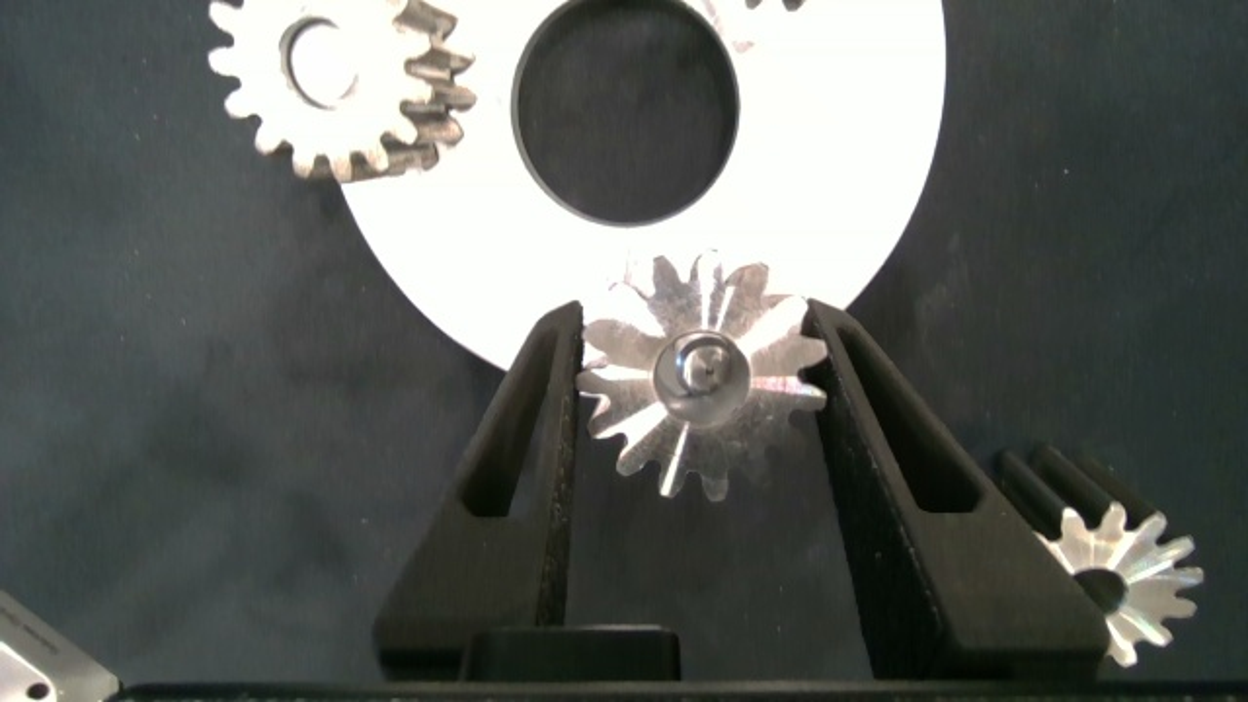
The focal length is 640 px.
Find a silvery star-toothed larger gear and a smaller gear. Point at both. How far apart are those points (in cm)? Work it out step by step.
Silvery star-toothed larger gear: pixel (699, 350), depth ≈ 10.3 cm
Smaller gear: pixel (1112, 552), depth ≈ 14.4 cm
Offset across the image ≈ 11.0 cm
Depth offset = 14.4 − 10.3 = 4.1 cm
Total distance = √(offset across the image² + depth offset²) = √(11.0² + 4.1²) = 11.7 cm
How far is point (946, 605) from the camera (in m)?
0.066
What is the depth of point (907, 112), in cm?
13.8
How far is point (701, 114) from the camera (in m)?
0.144
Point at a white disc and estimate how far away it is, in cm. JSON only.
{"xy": [492, 256], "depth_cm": 15.4}
